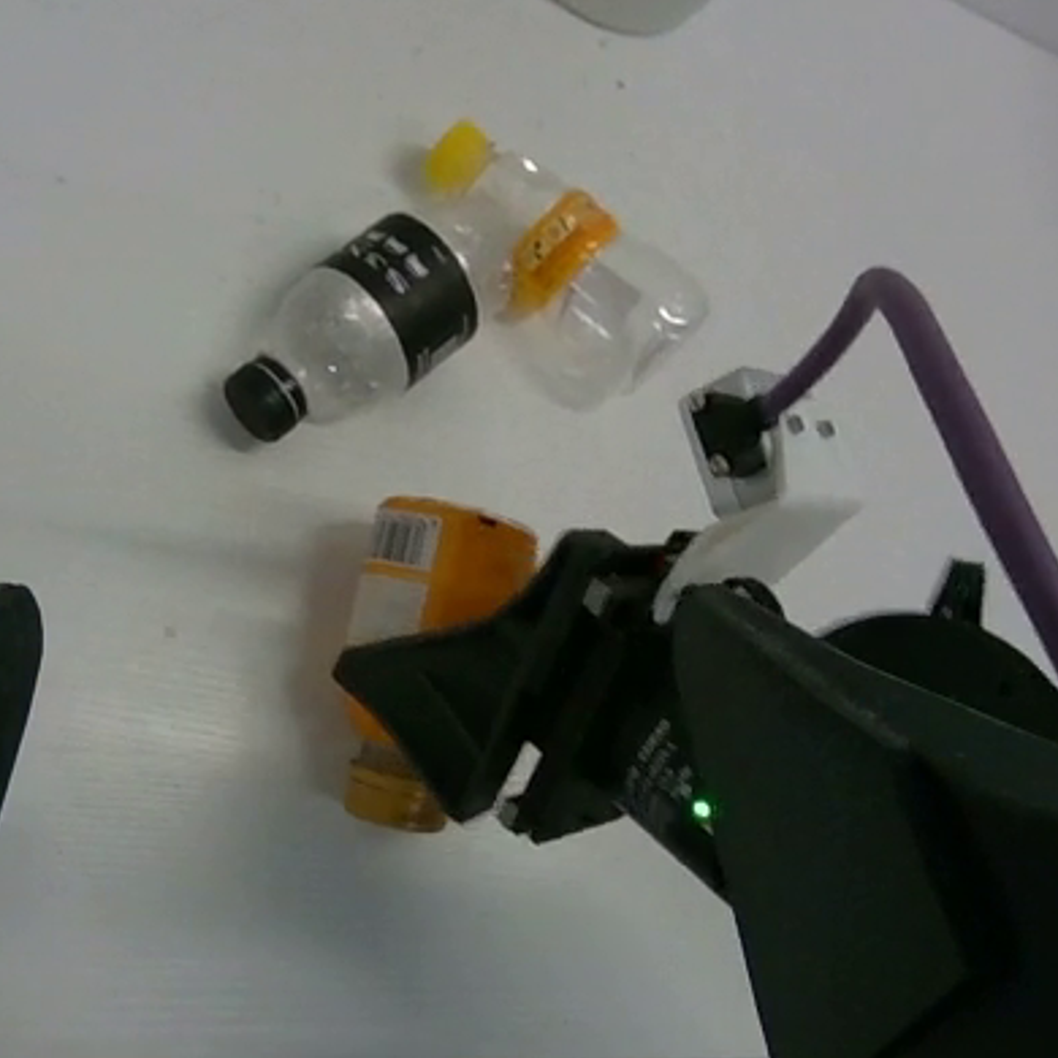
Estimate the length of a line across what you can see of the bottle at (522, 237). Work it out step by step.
Real size: about 15.1 cm
Edges: (432, 147), (653, 368)
Size in the image = sqrt((653 - 432)^2 + (368 - 147)^2) = 313 px
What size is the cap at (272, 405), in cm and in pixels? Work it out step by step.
Real size: about 3.2 cm
Edges: (236, 368), (295, 428)
Size in the image = sqrt((295 - 236)^2 + (428 - 368)^2) = 84 px
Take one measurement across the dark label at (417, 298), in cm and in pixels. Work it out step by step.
Real size: about 5.8 cm
Edges: (370, 231), (455, 350)
Size in the image = sqrt((455 - 370)^2 + (350 - 231)^2) = 146 px
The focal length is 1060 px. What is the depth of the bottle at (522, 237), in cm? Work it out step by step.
Distance = focal length * real size / size in the image = 1060 * 15.1 / 313 = 51.1 cm
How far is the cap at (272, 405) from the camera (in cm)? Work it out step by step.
Distance = focal length * real size / size in the image = 1060 * 3.2 / 84 = 40.4 cm
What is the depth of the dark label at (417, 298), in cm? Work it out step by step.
Distance = focal length * real size / size in the image = 1060 * 5.8 / 146 = 42.1 cm
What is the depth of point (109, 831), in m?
0.363
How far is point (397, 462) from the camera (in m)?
0.452
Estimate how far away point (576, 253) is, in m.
0.469
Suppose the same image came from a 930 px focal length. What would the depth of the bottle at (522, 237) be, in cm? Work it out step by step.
Distance = focal length * real size / size in the image = 930 * 15.1 / 313 = 44.9 cm
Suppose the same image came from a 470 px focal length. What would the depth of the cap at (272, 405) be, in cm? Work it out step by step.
Distance = focal length * real size / size in the image = 470 * 3.2 / 84 = 17.9 cm
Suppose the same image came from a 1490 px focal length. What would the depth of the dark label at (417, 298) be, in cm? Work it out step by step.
Distance = focal length * real size / size in the image = 1490 * 5.8 / 146 = 59.2 cm
